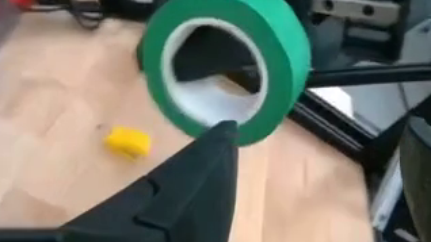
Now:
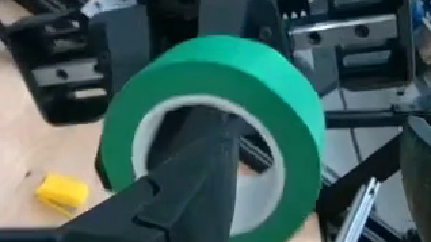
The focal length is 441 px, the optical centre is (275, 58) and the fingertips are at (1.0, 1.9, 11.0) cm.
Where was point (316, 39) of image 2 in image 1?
[330, 7]
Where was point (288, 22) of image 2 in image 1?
out of view
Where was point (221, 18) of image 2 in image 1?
out of view
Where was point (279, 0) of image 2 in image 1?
out of view
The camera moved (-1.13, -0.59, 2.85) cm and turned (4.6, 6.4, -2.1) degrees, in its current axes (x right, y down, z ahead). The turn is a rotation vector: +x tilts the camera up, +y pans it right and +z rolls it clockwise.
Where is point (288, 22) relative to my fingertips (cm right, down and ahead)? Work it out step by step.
In image 1: out of view, so can't triangulate
Depth ≈ 19.0 cm
Right of the camera = (x - centre x) * depth / focal length = (288 - 275) * 19.0 / 441 = 0.6 cm
Down from the camera = (y - centre y) * depth / focal length = (22 - 58) * 19.0 / 441 = -1.6 cm
Offset = (right, down, depth) - fingertips = (0.6, -1.6, 19.0) - (1.0, 1.9, 11.0) = (-0.4, -3.5, 8.0) cm
Would closing now pinch that exact spot? no
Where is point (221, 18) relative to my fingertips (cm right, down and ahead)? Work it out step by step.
In image 1: out of view, so can't triangulate
Depth ≈ 16.1 cm
Right of the camera = (x - centre x) * depth / focal length = (221 - 275) * 16.1 / 441 = -2.0 cm
Down from the camera = (y - centre y) * depth / focal length = (18 - 58) * 16.1 / 441 = -1.5 cm
Offset = (right, down, depth) - fingertips = (-2.0, -1.5, 16.1) - (1.0, 1.9, 11.0) = (-3.0, -3.4, 5.1) cm
Would closing now pinch that exact spot? no
